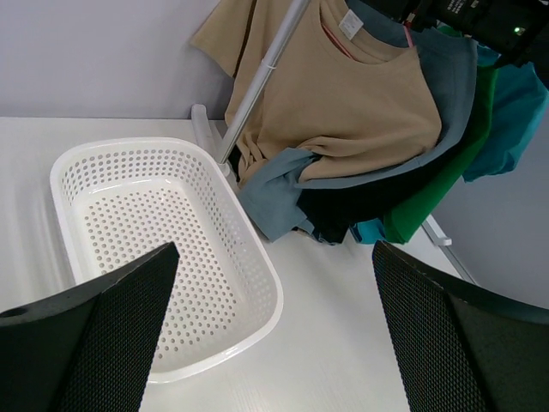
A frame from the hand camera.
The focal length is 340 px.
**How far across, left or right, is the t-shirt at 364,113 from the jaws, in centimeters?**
Right 14.1cm.

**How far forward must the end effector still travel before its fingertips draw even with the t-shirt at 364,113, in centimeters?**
About 36.8cm.

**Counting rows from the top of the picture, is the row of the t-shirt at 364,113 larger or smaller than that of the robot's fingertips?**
Smaller.

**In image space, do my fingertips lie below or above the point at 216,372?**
Above.

